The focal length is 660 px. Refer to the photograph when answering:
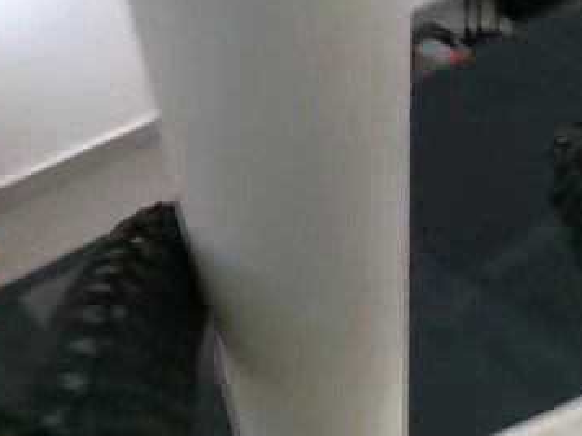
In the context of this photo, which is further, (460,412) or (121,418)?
(460,412)

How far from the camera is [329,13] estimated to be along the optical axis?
0.07 meters

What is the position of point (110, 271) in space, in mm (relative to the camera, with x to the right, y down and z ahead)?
(-23, 7, 86)

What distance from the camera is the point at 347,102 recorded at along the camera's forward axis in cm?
7.7

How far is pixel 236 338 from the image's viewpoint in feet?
0.32

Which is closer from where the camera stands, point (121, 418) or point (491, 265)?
point (121, 418)

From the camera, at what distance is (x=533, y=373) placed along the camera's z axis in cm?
28.8

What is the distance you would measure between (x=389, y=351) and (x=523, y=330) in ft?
0.75

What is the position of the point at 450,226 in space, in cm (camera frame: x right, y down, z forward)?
(8.8, 0.4, 36.2)

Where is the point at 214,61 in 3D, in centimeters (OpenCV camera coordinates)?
(-0.8, -1.8, 7.4)

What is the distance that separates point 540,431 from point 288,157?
0.21m

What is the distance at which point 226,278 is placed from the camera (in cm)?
8.9

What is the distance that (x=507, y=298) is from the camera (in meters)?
0.32

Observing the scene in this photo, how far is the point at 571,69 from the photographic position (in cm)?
50.3

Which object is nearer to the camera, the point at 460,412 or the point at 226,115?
the point at 226,115

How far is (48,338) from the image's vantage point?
0.08m

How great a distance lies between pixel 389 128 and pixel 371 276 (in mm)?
21

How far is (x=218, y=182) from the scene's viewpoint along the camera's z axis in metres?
0.08

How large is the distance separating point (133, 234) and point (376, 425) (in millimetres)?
50
